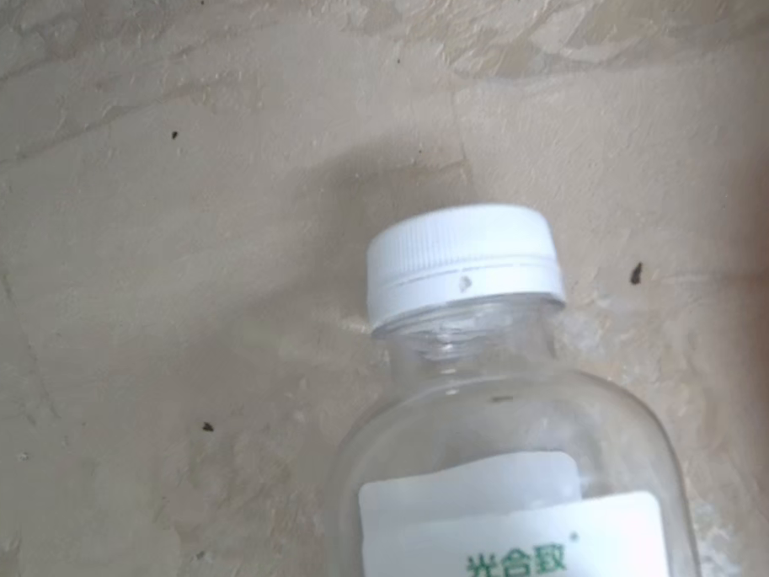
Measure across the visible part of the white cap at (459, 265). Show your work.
True span ≈ 1.6 cm
Endpoints: (451, 207), (465, 300)
Span in the image = √((465 − 451)² + (300 − 207)²) = 94 px
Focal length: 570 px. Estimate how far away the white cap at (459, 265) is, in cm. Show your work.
Distance = focal length × true span ÷ span in the image = 570 × 1.6 ÷ 94 = 9.7 cm
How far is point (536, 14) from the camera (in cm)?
15.0
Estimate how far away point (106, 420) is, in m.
0.158
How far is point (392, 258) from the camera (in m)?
0.105
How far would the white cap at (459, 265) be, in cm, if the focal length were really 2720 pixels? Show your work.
Distance = focal length × true span ÷ span in the image = 2720 × 1.6 ÷ 94 = 46.3 cm
